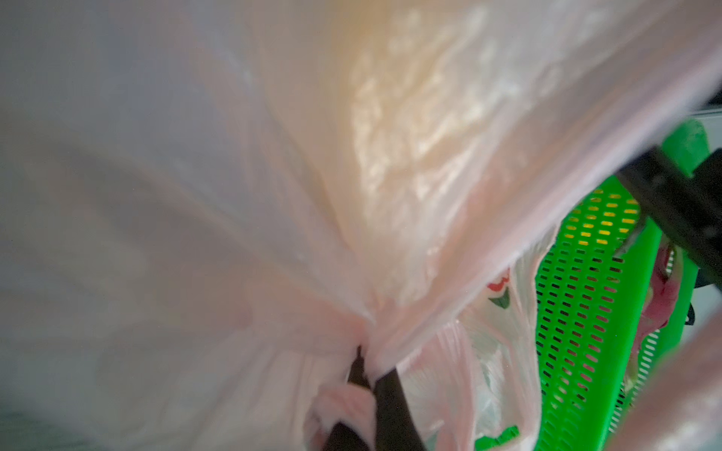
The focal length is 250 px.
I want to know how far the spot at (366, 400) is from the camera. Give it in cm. 6.6 centimeters
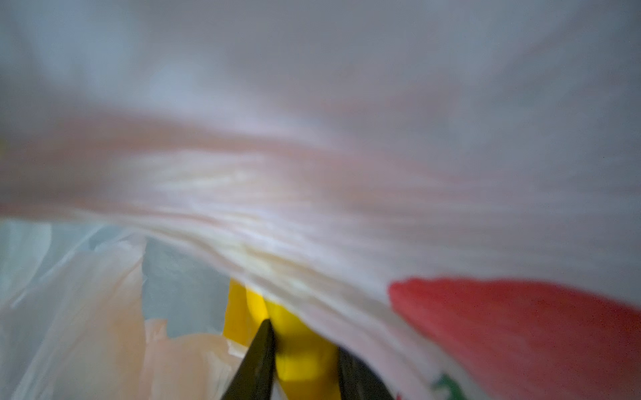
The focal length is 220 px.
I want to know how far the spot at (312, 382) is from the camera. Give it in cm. 6.3 centimeters
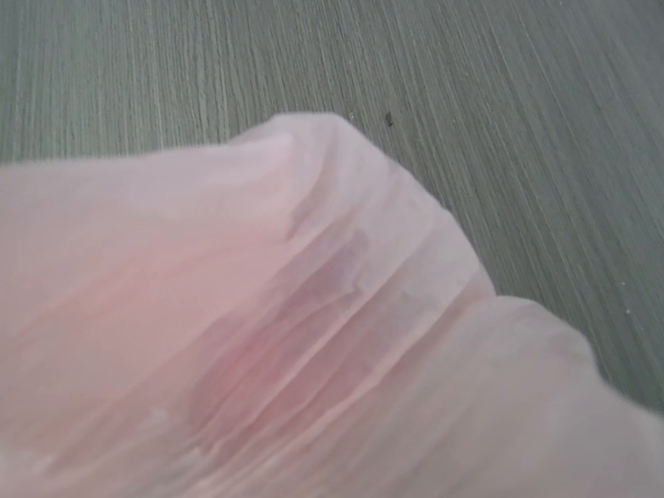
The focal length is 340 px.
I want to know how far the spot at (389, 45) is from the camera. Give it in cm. 23.8 centimeters
